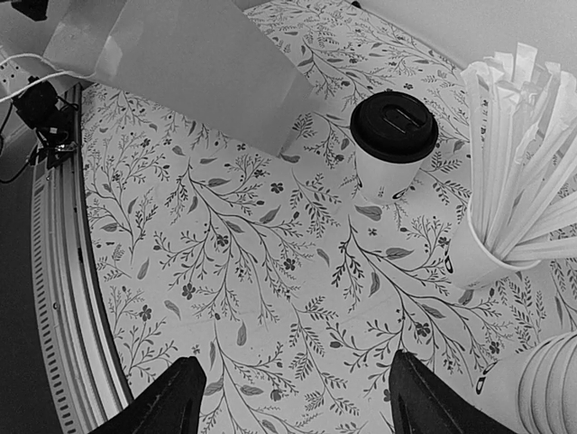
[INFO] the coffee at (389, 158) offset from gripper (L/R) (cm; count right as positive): +9.0
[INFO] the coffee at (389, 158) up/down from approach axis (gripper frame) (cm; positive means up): +2.0
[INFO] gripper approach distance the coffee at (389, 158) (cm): 20.0
